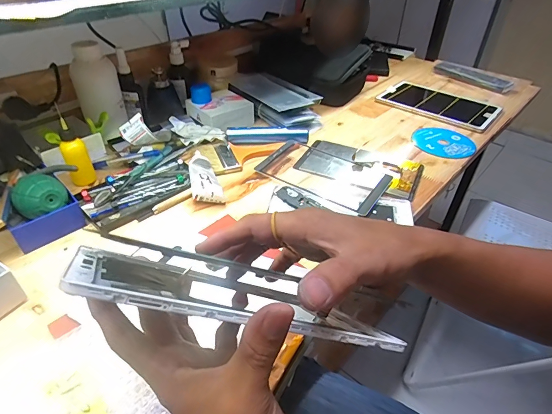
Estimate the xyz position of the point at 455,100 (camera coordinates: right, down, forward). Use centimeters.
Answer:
(40.7, -24.1, 82.2)

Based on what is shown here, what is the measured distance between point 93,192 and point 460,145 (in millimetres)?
641

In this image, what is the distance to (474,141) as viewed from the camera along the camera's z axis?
0.701 m

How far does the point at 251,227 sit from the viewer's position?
0.263 m

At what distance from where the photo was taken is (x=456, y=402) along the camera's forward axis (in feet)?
3.282

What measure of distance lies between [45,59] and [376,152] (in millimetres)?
617

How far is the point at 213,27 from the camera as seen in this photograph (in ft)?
2.675

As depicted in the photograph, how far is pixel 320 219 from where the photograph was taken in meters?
0.254

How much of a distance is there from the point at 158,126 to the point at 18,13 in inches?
14.87

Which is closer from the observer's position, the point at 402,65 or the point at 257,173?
the point at 257,173

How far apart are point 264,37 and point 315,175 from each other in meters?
0.451

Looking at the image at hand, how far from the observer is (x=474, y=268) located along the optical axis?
279mm

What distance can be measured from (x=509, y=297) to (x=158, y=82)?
2.098 ft

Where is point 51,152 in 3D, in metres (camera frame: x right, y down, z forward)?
(-0.339, -0.081, 0.548)

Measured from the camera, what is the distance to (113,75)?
61.7cm

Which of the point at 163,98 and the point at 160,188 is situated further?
the point at 163,98

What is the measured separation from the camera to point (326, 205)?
1.770 ft

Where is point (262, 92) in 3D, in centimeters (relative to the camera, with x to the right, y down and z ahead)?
(-2.6, -22.7, 71.9)

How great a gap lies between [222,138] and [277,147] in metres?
0.100

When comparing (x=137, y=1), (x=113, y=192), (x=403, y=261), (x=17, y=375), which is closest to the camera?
(x=403, y=261)

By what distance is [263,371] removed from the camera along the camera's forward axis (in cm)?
18.5

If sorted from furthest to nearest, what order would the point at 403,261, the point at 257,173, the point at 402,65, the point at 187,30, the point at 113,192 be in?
the point at 402,65 > the point at 187,30 > the point at 257,173 > the point at 113,192 > the point at 403,261
